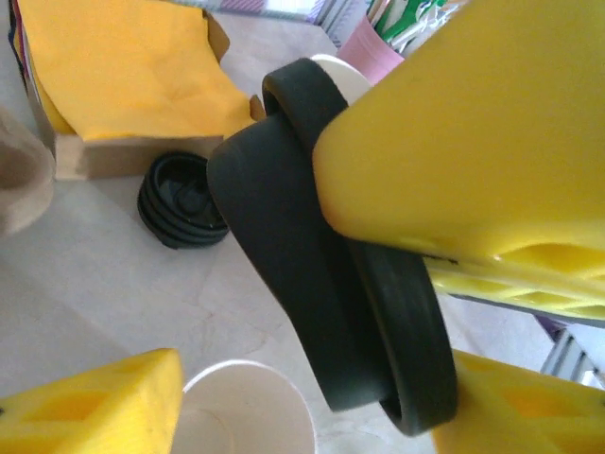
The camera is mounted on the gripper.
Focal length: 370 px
<question>Please compare the point at (51, 131) and the point at (171, 18) and say which is nearer to the camera.
A. the point at (171, 18)
B. the point at (51, 131)</question>
<answer>B</answer>
<question>The point at (141, 88) — depth?
A. 37cm
B. 20cm
C. 67cm</question>
<answer>A</answer>
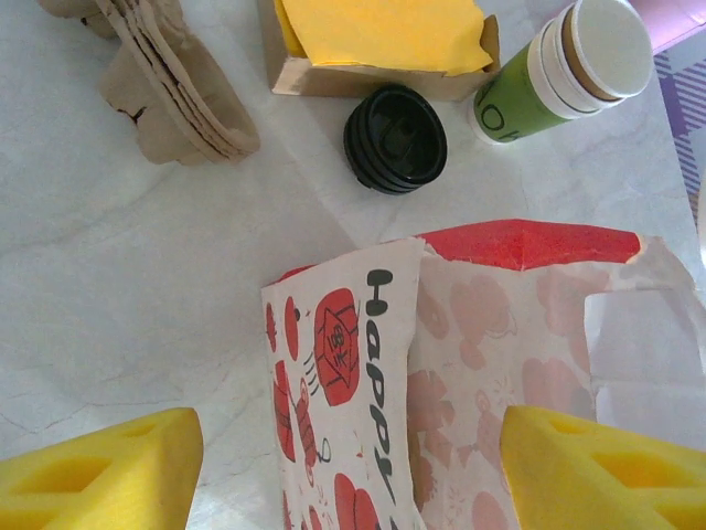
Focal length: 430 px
<question>Please compare the point at (522, 148) and the point at (599, 438) and say which is nearer to the camera.
A. the point at (522, 148)
B. the point at (599, 438)</question>
<answer>B</answer>
<question>The point at (385, 124) — depth?
A. 65cm
B. 38cm
C. 22cm</question>
<answer>B</answer>
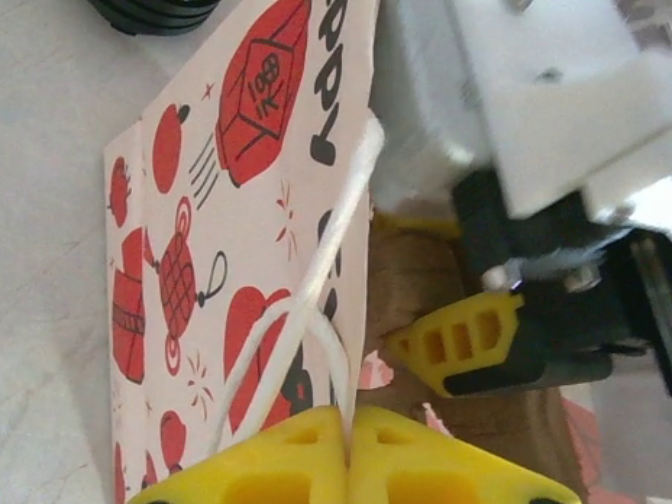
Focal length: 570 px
<question>Please compare the point at (330, 390) and the point at (54, 264) and say which is nearer to the camera.
A. the point at (54, 264)
B. the point at (330, 390)</question>
<answer>B</answer>
<question>The point at (526, 25) — depth?
A. 6cm
B. 9cm
C. 21cm
D. 14cm</question>
<answer>B</answer>
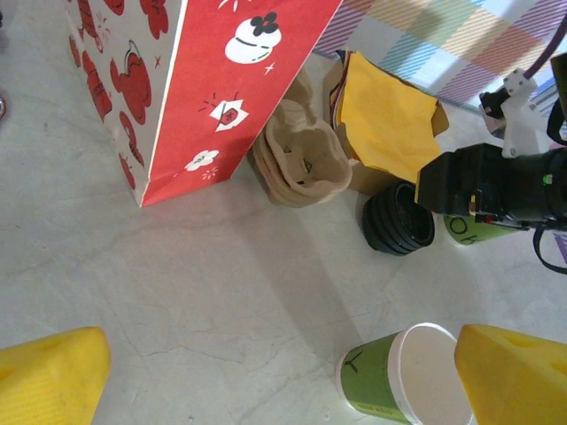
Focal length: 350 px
<question>Please compare the point at (391, 343) and the point at (371, 75) and say which is nearer to the camera.
A. the point at (391, 343)
B. the point at (371, 75)</question>
<answer>A</answer>
<question>The point at (350, 73) — depth?
A. 110cm
B. 51cm
C. 23cm</question>
<answer>B</answer>
